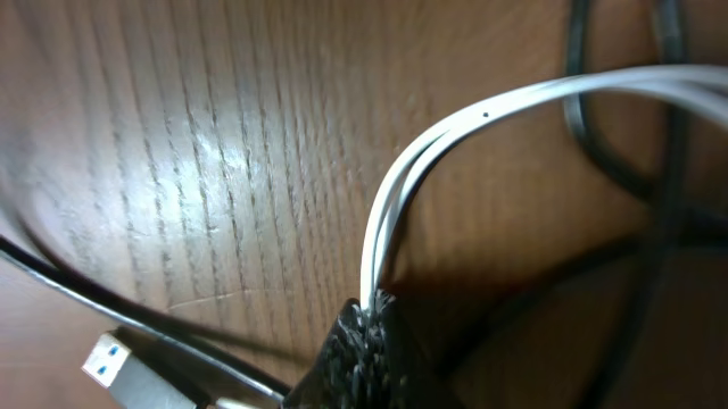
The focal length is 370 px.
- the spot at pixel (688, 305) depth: 9 cm
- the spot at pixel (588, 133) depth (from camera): 9 cm
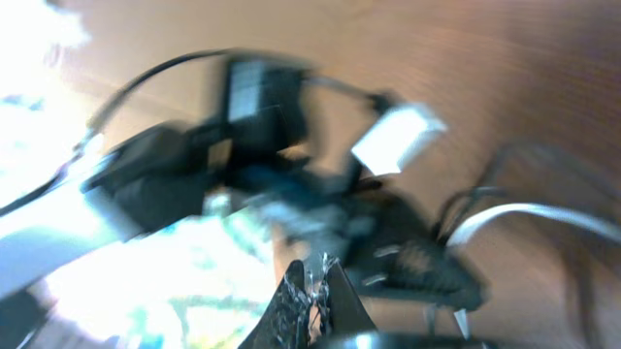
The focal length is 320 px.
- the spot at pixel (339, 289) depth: 7 cm
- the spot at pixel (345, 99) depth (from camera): 64 cm
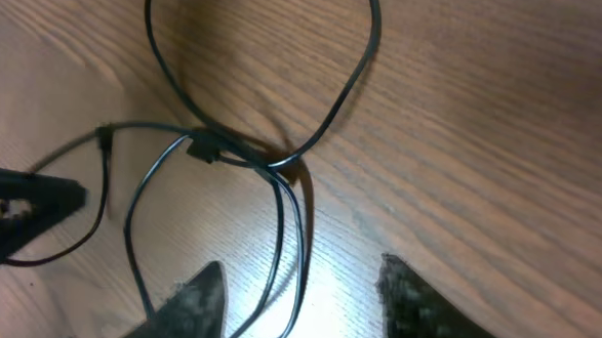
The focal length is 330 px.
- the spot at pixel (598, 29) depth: 19 cm
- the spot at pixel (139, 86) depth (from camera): 30 cm
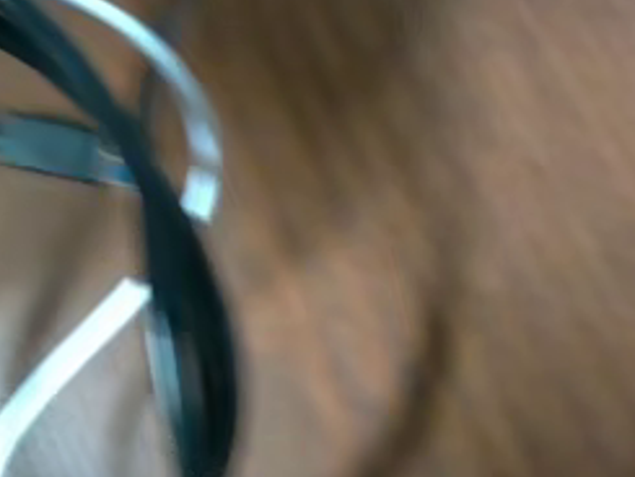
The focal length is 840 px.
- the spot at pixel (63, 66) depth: 11 cm
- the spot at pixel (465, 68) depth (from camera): 23 cm
